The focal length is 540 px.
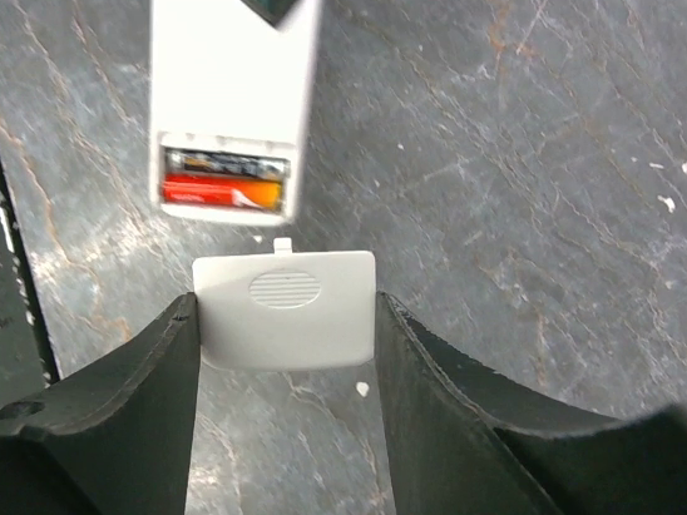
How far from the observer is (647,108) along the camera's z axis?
0.330m

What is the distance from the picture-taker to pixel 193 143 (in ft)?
0.584

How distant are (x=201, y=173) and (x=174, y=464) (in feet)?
0.352

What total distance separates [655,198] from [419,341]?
27.4 cm

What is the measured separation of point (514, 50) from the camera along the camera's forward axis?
328 mm

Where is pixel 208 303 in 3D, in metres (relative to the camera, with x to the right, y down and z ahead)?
(-0.036, 0.012, 0.142)

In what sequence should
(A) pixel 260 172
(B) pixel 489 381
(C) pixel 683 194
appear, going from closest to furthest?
(B) pixel 489 381 → (A) pixel 260 172 → (C) pixel 683 194

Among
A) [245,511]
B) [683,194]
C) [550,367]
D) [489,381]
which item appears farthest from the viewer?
[683,194]

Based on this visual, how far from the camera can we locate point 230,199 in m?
0.188

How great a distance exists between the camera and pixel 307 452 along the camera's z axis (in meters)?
0.284

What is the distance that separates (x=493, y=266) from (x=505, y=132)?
79 mm

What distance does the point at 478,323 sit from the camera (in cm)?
30.2

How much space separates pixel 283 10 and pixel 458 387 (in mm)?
125

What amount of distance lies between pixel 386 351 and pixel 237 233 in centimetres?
19.1

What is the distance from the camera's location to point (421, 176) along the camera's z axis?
0.311m

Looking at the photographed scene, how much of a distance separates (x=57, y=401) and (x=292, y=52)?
131 mm

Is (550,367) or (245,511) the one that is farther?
(550,367)

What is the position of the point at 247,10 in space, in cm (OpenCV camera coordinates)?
(-3.0, -7.6, 16.2)

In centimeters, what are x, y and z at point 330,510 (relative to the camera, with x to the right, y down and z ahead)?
(-0.7, 13.0, 28.1)

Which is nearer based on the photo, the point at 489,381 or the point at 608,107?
the point at 489,381

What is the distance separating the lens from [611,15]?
0.337 m

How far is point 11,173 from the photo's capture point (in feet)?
0.949

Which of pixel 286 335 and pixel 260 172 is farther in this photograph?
pixel 260 172
